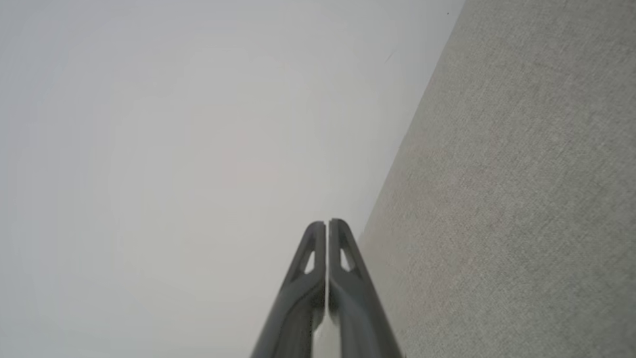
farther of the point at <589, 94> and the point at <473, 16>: point at <473, 16>
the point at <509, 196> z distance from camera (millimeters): 201
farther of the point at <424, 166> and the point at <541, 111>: point at <424, 166>
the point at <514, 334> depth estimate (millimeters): 181
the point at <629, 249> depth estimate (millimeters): 132
